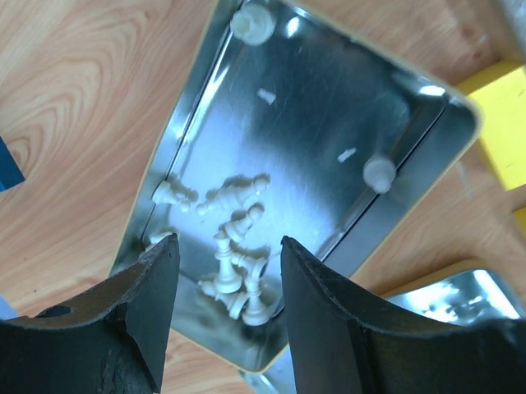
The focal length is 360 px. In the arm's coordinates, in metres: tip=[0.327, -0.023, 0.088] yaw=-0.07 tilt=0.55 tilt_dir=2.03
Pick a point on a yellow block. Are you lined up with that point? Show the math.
Yellow block: pixel (518, 137)
Spot straight below the gripper: (267, 180)
Offset right in the picture ~ 0.112 m
Offset up in the picture ~ 0.042 m
Picture right, in the arm's axes = (cos(yaw), sin(yaw)) = (cos(-0.07), sin(-0.07)) = (0.998, -0.070)
Picture up, in the arm's axes = (-sin(yaw), cos(yaw)) = (0.070, 0.998)
Move = offset right * picture right + offset up * picture up = 0.112 * (0.998, -0.070) + 0.042 * (0.070, 0.998) = (0.115, 0.034) m
Target = tip + move = (0.327, -0.023) + (0.115, 0.034) = (0.442, 0.011) m
Distance to move = sqrt(0.115**2 + 0.034**2) = 0.120 m
Lined up (within 0.02 m)? 0.120 >= 0.02, so no
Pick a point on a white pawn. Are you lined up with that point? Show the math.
White pawn: pixel (237, 226)
Spot straight below the gripper: (267, 180)
Offset right in the picture ~ -0.018 m
Offset up in the picture ~ -0.034 m
Picture right, in the arm's axes = (cos(yaw), sin(yaw)) = (cos(-0.07), sin(-0.07)) = (0.998, -0.070)
Picture up, in the arm's axes = (-sin(yaw), cos(yaw)) = (0.070, 0.998)
Move = offset right * picture right + offset up * picture up = -0.018 * (0.998, -0.070) + (-0.034) * (0.070, 0.998) = (-0.020, -0.033) m
Target = tip + move = (0.327, -0.023) + (-0.020, -0.033) = (0.307, -0.056) m
Distance to move = sqrt((-0.020)**2 + (-0.033)**2) = 0.039 m
Lined up (within 0.02 m)? 0.039 >= 0.02, so no
